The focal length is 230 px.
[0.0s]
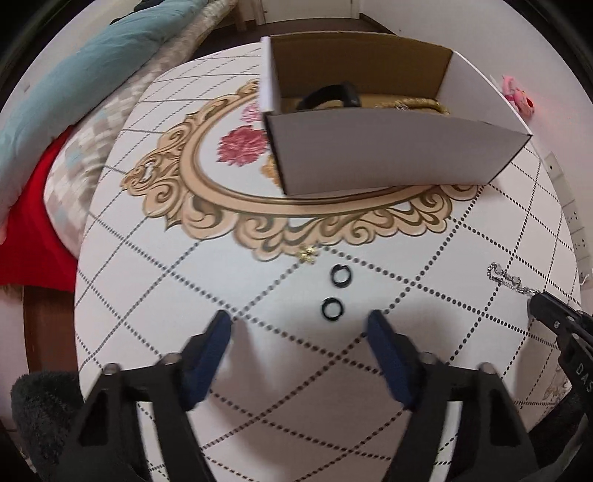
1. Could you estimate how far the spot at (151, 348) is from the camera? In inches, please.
The spot at (151, 348) has a depth from the camera of 5.0 inches.
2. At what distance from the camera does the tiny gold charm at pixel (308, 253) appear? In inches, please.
The camera sees the tiny gold charm at pixel (308, 253) at a depth of 5.4 inches.
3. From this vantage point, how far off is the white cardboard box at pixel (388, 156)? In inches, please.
The camera sees the white cardboard box at pixel (388, 156) at a depth of 4.4 inches.
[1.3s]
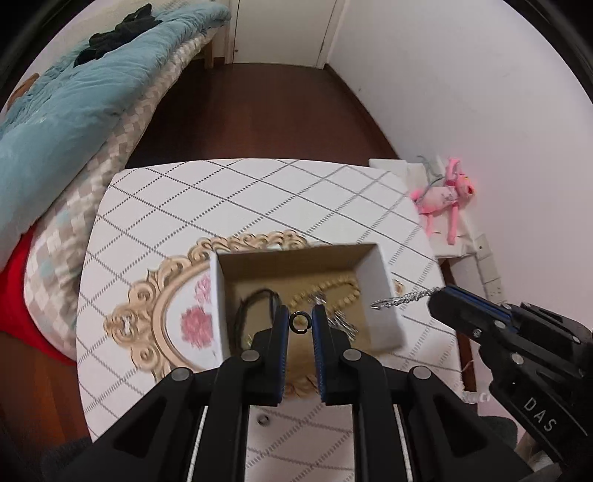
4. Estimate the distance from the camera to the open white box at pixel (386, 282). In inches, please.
The open white box at pixel (386, 282) sits 9.1 inches from the camera.
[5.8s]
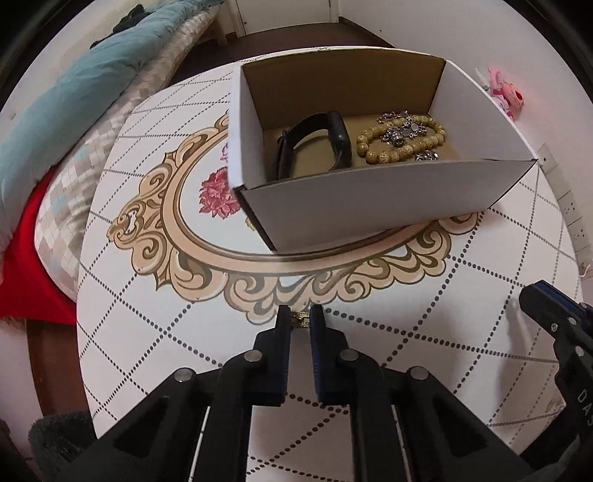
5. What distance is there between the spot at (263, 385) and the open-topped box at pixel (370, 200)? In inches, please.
The segment joining the spot at (263, 385) and the open-topped box at pixel (370, 200) has a length of 3.4 inches.
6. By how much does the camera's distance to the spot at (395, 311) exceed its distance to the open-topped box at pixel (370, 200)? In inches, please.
Taking the open-topped box at pixel (370, 200) as the reference, the spot at (395, 311) is farther away by 1.0 inches.
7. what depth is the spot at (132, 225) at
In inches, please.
The camera is separated from the spot at (132, 225) by 6.5 inches.
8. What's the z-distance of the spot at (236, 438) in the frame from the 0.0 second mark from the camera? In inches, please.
The spot at (236, 438) in the frame from the 0.0 second mark lies at roughly 4.1 inches from the camera.
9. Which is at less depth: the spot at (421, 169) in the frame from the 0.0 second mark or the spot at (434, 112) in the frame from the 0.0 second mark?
In the depth comparison of the spot at (421, 169) in the frame from the 0.0 second mark and the spot at (434, 112) in the frame from the 0.0 second mark, the closer one is the spot at (421, 169) in the frame from the 0.0 second mark.
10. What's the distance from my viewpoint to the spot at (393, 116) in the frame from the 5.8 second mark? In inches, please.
The spot at (393, 116) in the frame from the 5.8 second mark sits 6.7 inches from the camera.
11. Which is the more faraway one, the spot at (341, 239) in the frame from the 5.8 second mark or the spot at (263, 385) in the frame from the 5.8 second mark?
For the spot at (341, 239) in the frame from the 5.8 second mark versus the spot at (263, 385) in the frame from the 5.8 second mark, the deeper object is the spot at (341, 239) in the frame from the 5.8 second mark.
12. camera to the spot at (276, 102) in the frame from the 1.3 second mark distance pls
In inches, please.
In camera coordinates, the spot at (276, 102) in the frame from the 1.3 second mark has a depth of 47.9 inches.
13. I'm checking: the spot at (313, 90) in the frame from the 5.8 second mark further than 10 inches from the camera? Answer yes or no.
no
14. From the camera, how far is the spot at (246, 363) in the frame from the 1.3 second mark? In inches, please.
Measured from the camera, the spot at (246, 363) in the frame from the 1.3 second mark is 2.9 inches away.
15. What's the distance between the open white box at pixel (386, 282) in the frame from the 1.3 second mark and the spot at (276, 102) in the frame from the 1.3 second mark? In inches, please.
In the real scene, the open white box at pixel (386, 282) in the frame from the 1.3 second mark and the spot at (276, 102) in the frame from the 1.3 second mark are separated by 55.5 inches, point to point.
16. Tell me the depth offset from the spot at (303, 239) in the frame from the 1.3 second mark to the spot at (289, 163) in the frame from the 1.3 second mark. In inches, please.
With the spot at (303, 239) in the frame from the 1.3 second mark set to zero depth, the spot at (289, 163) in the frame from the 1.3 second mark sits at 2.3 inches.
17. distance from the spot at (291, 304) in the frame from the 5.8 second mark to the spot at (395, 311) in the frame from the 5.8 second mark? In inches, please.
Between the spot at (291, 304) in the frame from the 5.8 second mark and the spot at (395, 311) in the frame from the 5.8 second mark, the distance is 2.5 inches.
